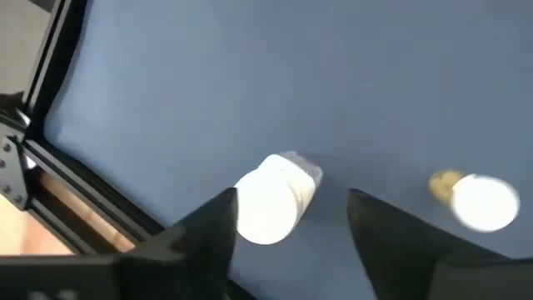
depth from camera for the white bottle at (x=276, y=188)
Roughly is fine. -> 13 cm
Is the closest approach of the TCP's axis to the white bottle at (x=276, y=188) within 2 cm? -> Yes
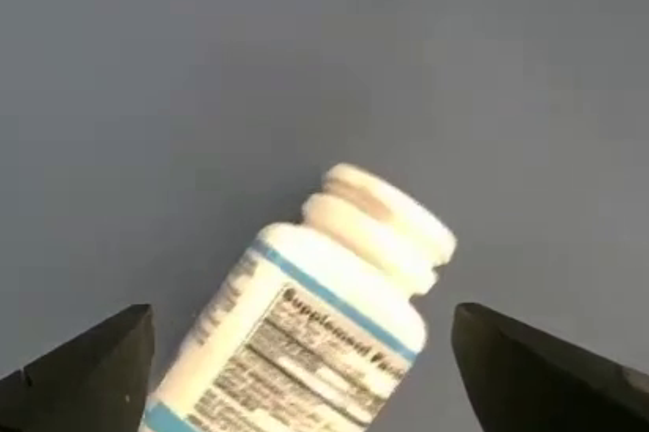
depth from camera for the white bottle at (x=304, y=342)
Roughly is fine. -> 11 cm
